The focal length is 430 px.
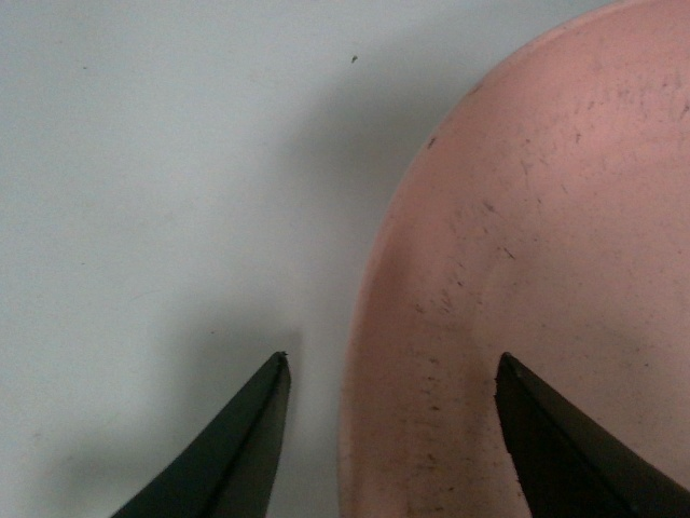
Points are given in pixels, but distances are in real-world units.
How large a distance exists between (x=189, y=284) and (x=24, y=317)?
0.045 metres

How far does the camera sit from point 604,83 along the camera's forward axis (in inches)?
4.46

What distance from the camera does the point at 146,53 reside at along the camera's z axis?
0.142 m

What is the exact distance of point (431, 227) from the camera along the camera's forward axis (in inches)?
3.97

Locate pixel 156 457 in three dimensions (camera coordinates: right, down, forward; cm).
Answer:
(-4.6, 4.7, 10.5)

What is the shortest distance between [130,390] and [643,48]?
6.29 inches

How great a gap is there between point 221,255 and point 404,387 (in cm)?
6.2

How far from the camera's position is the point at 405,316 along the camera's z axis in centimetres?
9.8

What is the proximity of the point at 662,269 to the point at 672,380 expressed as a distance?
1.15 inches

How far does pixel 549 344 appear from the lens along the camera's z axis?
0.109m

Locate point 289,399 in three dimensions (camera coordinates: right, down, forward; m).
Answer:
(-0.014, 0.034, 0.110)

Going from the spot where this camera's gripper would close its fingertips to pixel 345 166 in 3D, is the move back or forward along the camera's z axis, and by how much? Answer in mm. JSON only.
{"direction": "forward", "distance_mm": 29}

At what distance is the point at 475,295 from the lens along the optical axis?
10.9 cm

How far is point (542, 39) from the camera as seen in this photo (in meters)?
0.101

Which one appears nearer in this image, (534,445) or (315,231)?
(534,445)

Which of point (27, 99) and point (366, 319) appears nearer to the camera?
point (366, 319)

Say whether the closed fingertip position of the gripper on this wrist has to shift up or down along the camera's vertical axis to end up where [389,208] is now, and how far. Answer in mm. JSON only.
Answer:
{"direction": "up", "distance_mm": 33}

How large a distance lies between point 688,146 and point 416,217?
0.297 feet

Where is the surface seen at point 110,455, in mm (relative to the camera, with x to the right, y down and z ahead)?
(-58, 47, 105)

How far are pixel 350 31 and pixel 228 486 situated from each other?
141 millimetres

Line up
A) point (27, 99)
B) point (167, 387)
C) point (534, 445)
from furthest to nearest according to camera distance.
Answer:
point (27, 99) > point (167, 387) > point (534, 445)

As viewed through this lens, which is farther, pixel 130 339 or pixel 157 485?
pixel 130 339

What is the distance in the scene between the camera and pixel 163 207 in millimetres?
125

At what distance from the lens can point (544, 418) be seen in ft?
0.259

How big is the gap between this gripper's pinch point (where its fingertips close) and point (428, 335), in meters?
0.012

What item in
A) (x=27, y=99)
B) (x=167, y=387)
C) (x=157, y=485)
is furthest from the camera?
(x=27, y=99)

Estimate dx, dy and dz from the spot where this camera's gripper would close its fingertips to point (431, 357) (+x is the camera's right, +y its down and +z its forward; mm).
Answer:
(12, 1, 0)
